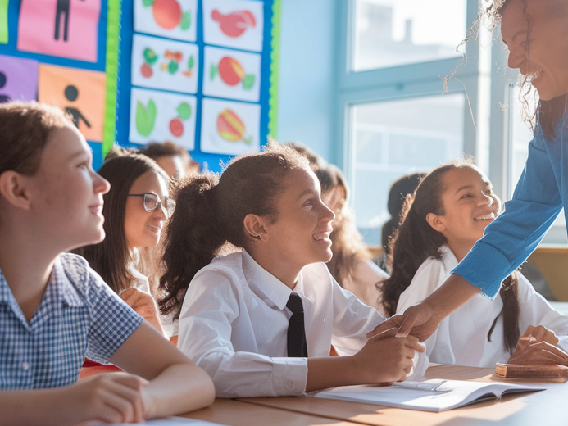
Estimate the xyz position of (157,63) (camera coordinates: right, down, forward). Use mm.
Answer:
(-620, -736, 4207)

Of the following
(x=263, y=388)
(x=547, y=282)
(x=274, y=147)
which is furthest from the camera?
(x=547, y=282)

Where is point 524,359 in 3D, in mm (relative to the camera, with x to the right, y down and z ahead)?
(493, 300, 1746)

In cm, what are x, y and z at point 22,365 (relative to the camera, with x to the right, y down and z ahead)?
(-36, 21, 118)

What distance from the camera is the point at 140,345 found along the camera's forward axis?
1.30 metres

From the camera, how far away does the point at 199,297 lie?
1.63m

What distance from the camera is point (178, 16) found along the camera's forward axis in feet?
14.0

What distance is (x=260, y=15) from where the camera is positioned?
14.9ft

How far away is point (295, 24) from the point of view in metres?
4.74

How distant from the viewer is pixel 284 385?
4.69 feet

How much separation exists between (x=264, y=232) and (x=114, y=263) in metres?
0.73

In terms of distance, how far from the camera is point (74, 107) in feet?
12.9

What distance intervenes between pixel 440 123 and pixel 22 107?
3.56 meters

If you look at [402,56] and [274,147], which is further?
[402,56]

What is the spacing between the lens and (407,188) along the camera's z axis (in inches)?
130

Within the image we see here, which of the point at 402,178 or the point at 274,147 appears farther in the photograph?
the point at 402,178

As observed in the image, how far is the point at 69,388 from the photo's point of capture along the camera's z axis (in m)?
1.02

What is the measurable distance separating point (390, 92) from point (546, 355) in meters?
3.14

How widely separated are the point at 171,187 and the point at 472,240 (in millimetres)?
930

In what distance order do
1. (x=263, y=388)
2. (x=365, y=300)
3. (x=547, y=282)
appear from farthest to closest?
1. (x=547, y=282)
2. (x=365, y=300)
3. (x=263, y=388)

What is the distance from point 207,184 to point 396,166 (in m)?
2.96

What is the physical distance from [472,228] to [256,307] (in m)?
1.05

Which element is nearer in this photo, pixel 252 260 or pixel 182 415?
pixel 182 415
